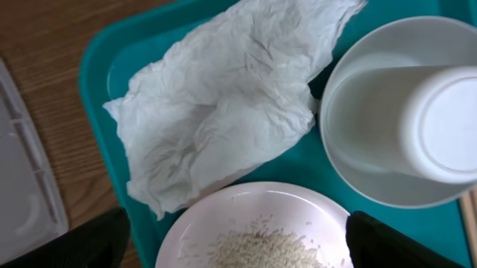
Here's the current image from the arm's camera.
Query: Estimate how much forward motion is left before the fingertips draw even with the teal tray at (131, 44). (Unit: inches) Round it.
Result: 6 in.
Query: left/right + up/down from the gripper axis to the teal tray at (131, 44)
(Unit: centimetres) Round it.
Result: 9 cm to the left, 5 cm up.
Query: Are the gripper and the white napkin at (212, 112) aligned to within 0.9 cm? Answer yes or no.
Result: No.
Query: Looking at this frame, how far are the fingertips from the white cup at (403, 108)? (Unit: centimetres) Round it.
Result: 9 cm.
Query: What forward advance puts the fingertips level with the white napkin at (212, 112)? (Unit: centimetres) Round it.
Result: 8 cm.
